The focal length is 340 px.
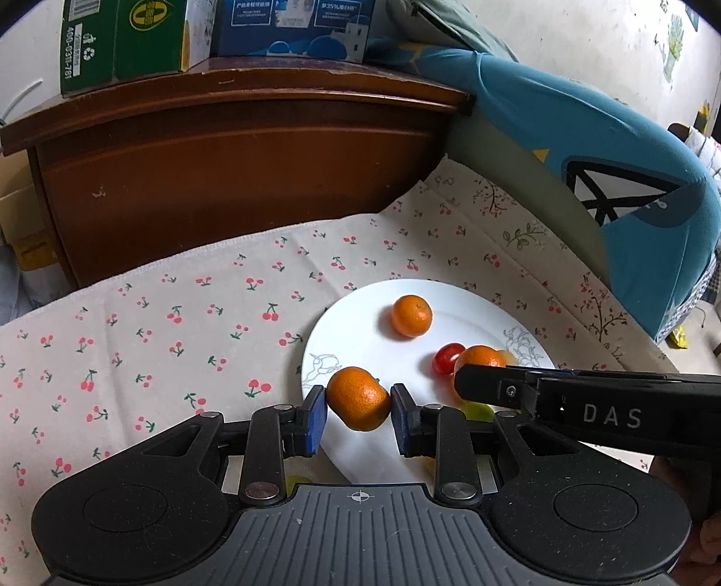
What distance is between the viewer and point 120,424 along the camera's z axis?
0.166 m

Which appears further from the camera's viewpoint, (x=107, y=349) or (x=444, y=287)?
(x=444, y=287)

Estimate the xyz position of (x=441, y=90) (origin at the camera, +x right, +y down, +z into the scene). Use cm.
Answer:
(8.6, -23.7, 29.8)

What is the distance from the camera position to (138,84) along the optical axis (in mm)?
173

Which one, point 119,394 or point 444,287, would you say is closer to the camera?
point 119,394

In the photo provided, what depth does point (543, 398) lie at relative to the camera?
10.3 cm

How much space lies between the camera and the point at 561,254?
0.890 ft

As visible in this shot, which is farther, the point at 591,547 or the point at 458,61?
the point at 458,61

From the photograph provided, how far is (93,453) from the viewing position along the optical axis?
0.481ft

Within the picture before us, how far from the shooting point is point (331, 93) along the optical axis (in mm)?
257

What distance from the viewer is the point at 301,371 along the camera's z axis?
21.0 centimetres

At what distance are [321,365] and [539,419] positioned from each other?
0.473ft

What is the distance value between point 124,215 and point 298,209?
191 mm

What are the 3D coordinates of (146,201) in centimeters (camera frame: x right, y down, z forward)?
(-20.7, -10.5, 26.3)

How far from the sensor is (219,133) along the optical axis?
253 millimetres

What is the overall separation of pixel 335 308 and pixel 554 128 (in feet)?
0.875

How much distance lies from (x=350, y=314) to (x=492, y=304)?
0.134 metres
